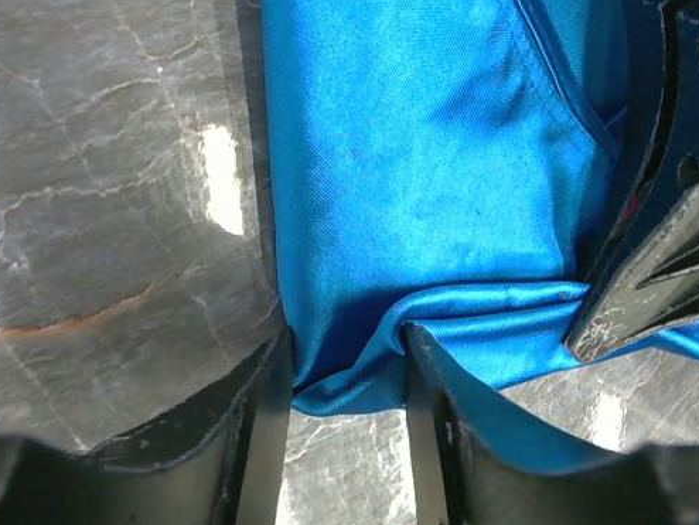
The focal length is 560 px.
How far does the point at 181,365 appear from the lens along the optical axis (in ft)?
0.458

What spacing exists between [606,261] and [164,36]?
15.2 centimetres

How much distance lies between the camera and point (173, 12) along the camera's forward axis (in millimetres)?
119

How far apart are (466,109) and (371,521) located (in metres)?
0.139

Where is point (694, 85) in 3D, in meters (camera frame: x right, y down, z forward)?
(0.089, -0.046, 0.142)

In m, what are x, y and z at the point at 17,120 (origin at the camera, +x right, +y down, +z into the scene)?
(-0.065, -0.028, 0.109)

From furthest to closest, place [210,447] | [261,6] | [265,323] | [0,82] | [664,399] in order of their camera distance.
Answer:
[664,399], [265,323], [261,6], [0,82], [210,447]

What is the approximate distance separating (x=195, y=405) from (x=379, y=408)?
86 millimetres

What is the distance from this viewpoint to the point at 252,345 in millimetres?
149

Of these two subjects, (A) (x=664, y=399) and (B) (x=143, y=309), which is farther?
(A) (x=664, y=399)

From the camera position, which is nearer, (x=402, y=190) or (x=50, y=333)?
(x=50, y=333)

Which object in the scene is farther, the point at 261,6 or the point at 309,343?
the point at 309,343

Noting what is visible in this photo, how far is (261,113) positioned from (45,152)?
0.157ft

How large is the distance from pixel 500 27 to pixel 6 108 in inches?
5.02

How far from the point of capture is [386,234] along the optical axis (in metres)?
0.157

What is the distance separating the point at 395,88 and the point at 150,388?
9.9 cm

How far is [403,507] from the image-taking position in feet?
0.644

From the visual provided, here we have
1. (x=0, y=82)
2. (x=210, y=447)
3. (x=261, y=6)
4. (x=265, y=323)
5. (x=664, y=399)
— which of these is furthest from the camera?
(x=664, y=399)

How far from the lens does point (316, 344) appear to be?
15.1cm

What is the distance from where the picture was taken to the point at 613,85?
0.625ft

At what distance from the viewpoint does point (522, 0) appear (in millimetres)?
161

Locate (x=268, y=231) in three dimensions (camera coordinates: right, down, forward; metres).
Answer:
(-0.021, -0.008, 0.143)

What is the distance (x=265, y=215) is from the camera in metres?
0.141
